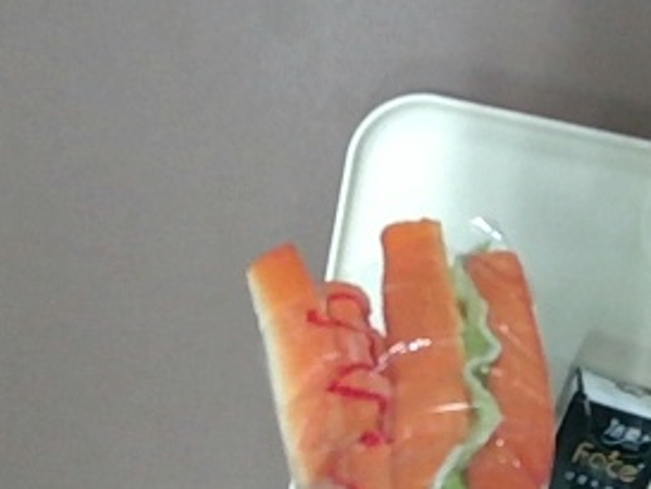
depth to the surface at (282, 311)	0.166 m.
depth at the surface at (82, 215)	0.450 m.
camera depth of the surface at (251, 196)	0.435 m.
the surface at (356, 316) depth	0.164 m.
further back: the surface at (542, 428) or the surface at (277, 447)	The surface at (277, 447).
measured distance the surface at (542, 428) to the surface at (277, 447)	0.336 m.
estimated depth of the surface at (580, 397)	0.407 m.
